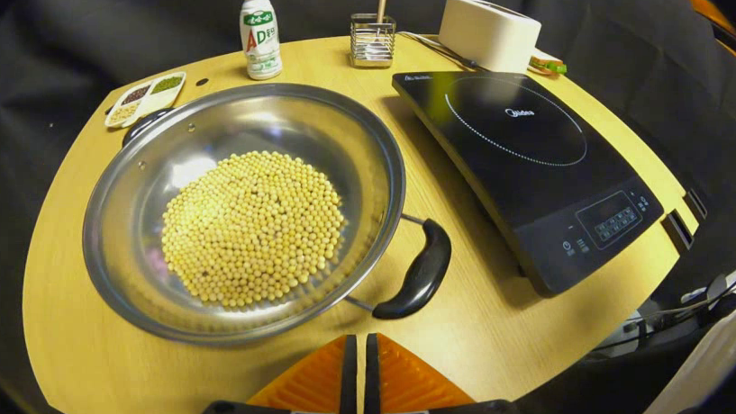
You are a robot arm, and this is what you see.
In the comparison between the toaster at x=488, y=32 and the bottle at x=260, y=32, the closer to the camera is the bottle.
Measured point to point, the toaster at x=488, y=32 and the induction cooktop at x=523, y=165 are 38.1cm apart.
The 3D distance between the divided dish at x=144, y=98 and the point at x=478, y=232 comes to 60.7cm.
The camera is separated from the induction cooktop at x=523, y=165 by 26.3cm.
